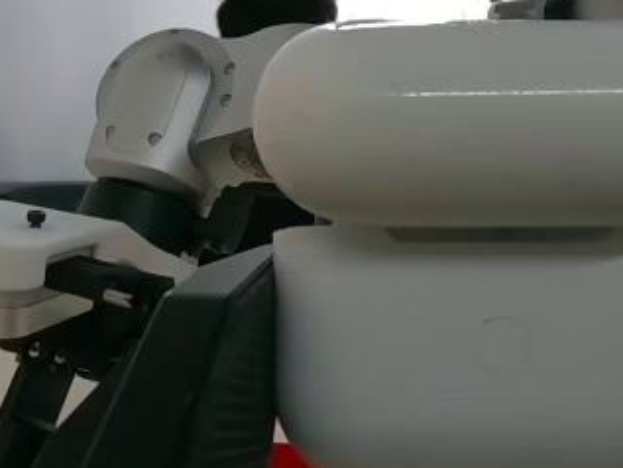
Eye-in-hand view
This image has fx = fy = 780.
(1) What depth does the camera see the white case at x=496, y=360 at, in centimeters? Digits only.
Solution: 8.3
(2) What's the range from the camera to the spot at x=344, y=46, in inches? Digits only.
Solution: 3.2
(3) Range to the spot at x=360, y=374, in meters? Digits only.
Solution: 0.086
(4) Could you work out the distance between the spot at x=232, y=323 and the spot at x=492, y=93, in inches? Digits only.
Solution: 1.3
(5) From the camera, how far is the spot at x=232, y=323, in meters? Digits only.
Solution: 0.078
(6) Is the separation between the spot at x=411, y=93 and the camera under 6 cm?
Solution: No
